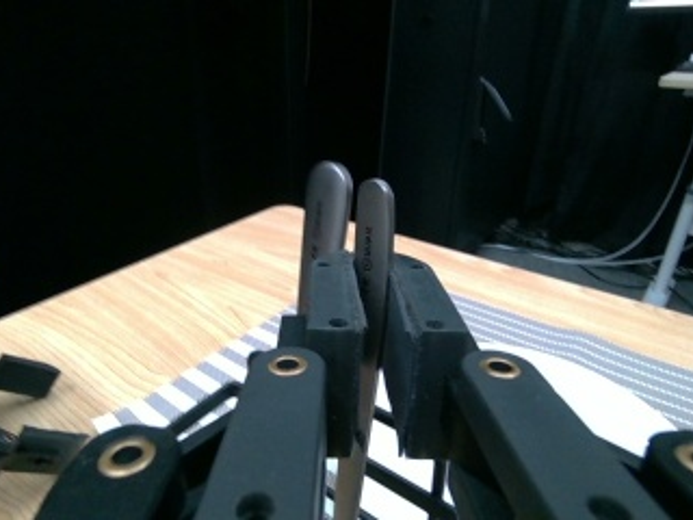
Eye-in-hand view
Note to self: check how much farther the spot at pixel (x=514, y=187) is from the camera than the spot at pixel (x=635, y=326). About 1.62 m
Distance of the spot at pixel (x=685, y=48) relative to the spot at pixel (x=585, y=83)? About 0.30 m
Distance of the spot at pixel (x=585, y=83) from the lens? About 1.80 m
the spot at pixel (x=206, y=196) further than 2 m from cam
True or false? False
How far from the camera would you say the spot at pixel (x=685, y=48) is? About 1.58 m
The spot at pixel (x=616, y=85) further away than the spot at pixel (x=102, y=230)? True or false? True
